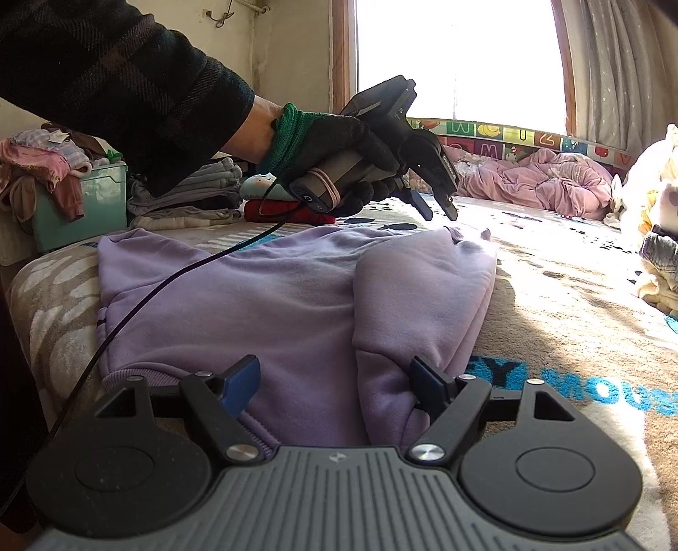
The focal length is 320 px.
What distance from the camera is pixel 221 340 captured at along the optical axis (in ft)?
0.67

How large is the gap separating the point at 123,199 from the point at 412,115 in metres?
1.68

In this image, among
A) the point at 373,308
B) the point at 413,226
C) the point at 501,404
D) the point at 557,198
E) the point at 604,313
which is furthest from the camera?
the point at 557,198

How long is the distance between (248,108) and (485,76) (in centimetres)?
190.2

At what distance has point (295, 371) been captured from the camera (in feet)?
0.58

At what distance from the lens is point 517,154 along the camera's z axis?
57.10 inches

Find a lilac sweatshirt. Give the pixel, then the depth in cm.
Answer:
(296, 296), 26.8 cm

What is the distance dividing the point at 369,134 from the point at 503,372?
232 millimetres

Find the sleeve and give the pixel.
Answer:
(110,72)

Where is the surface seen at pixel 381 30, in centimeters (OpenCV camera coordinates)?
(31.5, -175.4, 162.2)

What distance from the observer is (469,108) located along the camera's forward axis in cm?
156.1

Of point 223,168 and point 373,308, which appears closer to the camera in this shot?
point 373,308

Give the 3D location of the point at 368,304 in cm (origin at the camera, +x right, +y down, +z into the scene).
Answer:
(2.2, 1.2, 20.2)

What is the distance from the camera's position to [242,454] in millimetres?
56

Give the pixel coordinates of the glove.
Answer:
(334, 148)

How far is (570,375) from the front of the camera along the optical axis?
0.17 metres

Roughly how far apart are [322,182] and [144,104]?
168 millimetres

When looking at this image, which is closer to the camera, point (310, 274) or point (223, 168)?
point (310, 274)

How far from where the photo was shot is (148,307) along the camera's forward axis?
0.793ft

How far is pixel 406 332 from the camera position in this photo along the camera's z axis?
0.17 m
